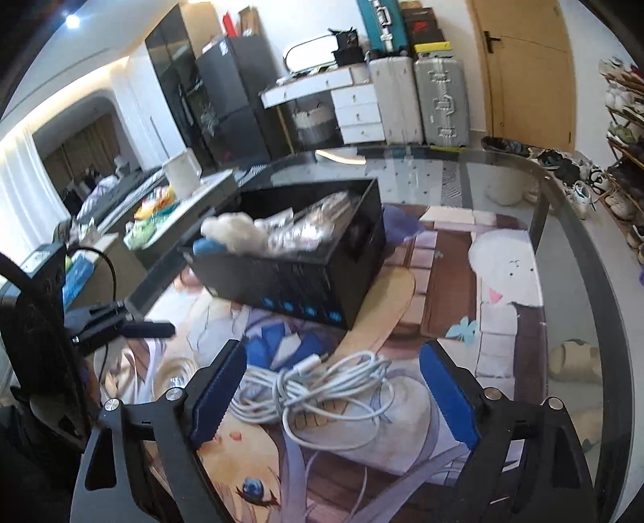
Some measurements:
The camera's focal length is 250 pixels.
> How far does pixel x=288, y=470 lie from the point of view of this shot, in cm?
~12.3 cm.
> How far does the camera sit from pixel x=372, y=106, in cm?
~148.0 cm.
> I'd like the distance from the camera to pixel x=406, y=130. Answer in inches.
~59.9 in.
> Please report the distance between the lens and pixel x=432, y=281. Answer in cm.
~20.7 cm.
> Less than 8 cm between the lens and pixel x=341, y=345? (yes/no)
No.
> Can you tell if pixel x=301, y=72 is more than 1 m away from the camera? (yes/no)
Yes.
